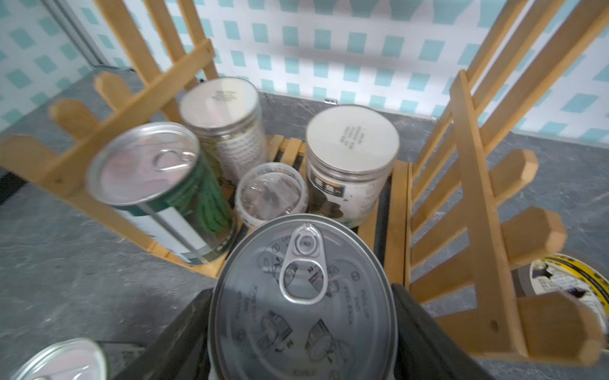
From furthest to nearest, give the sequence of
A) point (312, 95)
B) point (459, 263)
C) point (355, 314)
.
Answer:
point (312, 95) > point (459, 263) > point (355, 314)

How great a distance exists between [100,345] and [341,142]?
246 millimetres

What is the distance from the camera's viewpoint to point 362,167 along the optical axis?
0.175 metres

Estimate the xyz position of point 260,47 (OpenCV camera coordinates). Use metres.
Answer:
(-0.079, -0.254, 0.427)

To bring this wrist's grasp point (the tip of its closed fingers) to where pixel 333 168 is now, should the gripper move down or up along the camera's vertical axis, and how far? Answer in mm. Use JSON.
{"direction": "up", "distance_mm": 63}

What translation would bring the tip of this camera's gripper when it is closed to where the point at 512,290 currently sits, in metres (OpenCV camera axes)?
(0.095, -0.006, 0.001)

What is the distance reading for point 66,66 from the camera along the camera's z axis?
1.705 ft

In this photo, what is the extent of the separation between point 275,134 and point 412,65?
0.267 metres

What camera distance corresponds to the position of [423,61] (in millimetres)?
365

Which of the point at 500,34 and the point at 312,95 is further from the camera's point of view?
the point at 312,95

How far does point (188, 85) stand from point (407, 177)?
298 mm

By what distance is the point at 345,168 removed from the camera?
17.5 cm

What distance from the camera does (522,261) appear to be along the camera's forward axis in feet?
0.320

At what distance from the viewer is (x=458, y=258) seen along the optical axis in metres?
0.143

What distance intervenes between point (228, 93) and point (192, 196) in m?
0.129

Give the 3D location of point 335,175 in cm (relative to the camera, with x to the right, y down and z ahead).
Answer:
(3.0, -0.7, 18.2)

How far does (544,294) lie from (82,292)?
38.5 cm

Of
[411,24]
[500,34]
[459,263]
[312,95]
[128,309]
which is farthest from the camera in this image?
[312,95]

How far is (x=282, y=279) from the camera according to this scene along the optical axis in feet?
0.306

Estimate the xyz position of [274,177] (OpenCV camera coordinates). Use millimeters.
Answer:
(-26, -6, 219)

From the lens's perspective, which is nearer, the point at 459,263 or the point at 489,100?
the point at 459,263

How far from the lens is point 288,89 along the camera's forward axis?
1.566ft

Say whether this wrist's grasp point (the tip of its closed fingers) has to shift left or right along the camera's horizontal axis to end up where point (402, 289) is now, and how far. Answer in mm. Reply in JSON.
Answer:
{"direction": "right", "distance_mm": 42}

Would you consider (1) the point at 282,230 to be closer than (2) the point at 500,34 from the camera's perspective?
Yes

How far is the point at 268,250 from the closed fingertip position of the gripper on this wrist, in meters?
0.027

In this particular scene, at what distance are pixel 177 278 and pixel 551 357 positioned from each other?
293 mm

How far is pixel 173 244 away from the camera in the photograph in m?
0.188
